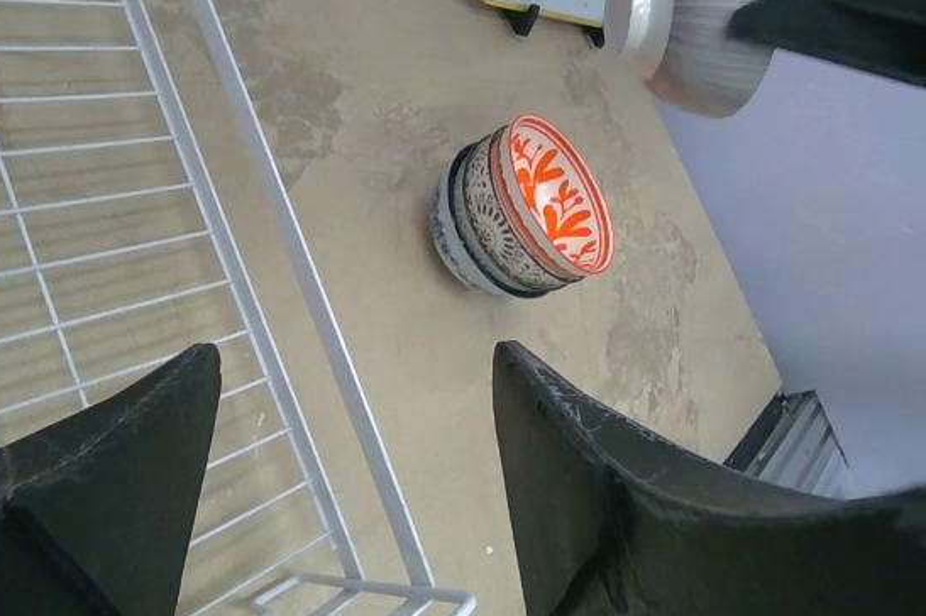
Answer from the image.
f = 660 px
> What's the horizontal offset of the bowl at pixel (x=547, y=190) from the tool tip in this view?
right 123 millimeters
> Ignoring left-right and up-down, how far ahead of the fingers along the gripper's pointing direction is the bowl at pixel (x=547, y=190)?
273 millimeters
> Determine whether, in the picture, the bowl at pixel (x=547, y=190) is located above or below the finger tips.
above
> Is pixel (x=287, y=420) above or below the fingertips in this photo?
below
